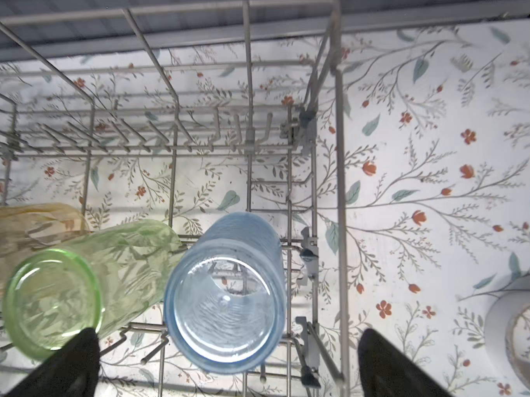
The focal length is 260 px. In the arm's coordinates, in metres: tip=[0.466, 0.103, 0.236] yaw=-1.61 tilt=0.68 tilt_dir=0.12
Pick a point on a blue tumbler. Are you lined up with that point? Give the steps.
Blue tumbler: at (225, 293)
Where the gripper would land if it went straight down: (236, 311)
Error right in the picture ≈ -0.005 m
Error up in the picture ≈ 0.009 m
Picture right, in the arm's axes = (cos(yaw), sin(yaw)) = (cos(-1.61), sin(-1.61)) = (-0.039, -0.999)
Picture up, in the arm's axes = (-sin(yaw), cos(yaw)) = (0.999, -0.039)
Move = error right × picture right + error up × picture up = -0.005 × (-0.039, -0.999) + 0.009 × (0.999, -0.039) = (0.009, 0.005) m
Target = tip + move = (0.466, 0.103) + (0.009, 0.005) = (0.475, 0.108) m
Distance to move = √(0.009² + 0.005²) = 0.010 m
Lined up (within 0.02 m)? 0.010 < 0.02, so yes
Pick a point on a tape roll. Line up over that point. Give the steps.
Tape roll: at (526, 350)
Where the gripper would land if it went straight down: (236, 311)
Error right in the picture ≈ 0.283 m
Error up in the picture ≈ -0.066 m
Picture right, in the arm's axes = (cos(yaw), sin(yaw)) = (cos(-1.61), sin(-1.61)) = (-0.039, -0.999)
Picture up, in the arm's axes = (-sin(yaw), cos(yaw)) = (0.999, -0.039)
Move = error right × picture right + error up × picture up = 0.283 × (-0.039, -0.999) + (-0.066) × (0.999, -0.039) = (-0.077, -0.280) m
Target = tip + move = (0.466, 0.103) + (-0.077, -0.280) = (0.389, -0.177) m
Distance to move = √((-0.077)² + (-0.280)²) = 0.290 m
Already lined up (within 0.02 m)? 0.290 ≥ 0.02, so no
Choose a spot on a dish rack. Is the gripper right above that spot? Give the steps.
Dish rack: at (163, 136)
Where the gripper would land if it went straight down: (236, 311)
Error right in the picture ≈ -0.110 m
Error up in the picture ≈ 0.169 m
Picture right, in the arm's axes = (cos(yaw), sin(yaw)) = (cos(-1.61), sin(-1.61)) = (-0.039, -0.999)
Picture up, in the arm's axes = (-sin(yaw), cos(yaw)) = (0.999, -0.039)
Move = error right × picture right + error up × picture up = -0.110 × (-0.039, -0.999) + 0.169 × (0.999, -0.039) = (0.173, 0.103) m
Target = tip + move = (0.466, 0.103) + (0.173, 0.103) = (0.639, 0.206) m
Distance to move = √(0.173² + 0.103²) = 0.201 m
Lined up (within 0.02 m)? 0.201 ≥ 0.02, so no
